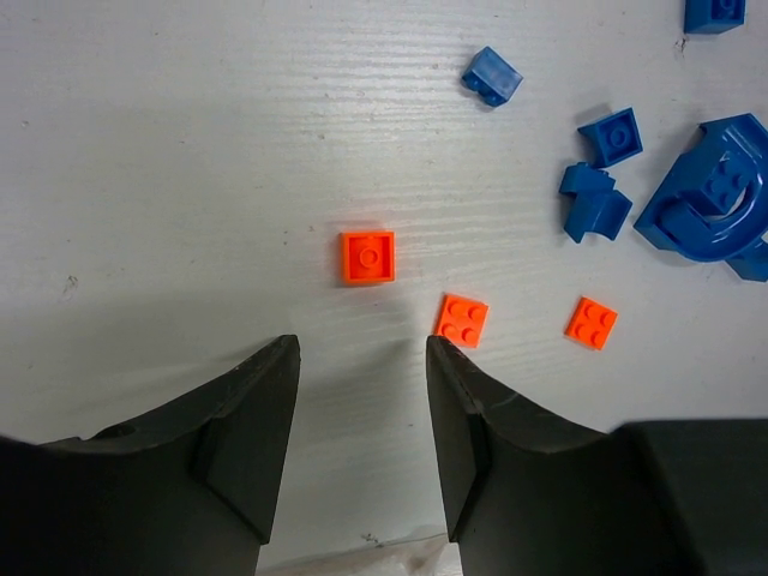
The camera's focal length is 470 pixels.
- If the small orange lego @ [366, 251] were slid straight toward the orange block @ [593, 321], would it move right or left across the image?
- Right.
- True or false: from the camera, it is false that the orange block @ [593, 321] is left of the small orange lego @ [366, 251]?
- True.
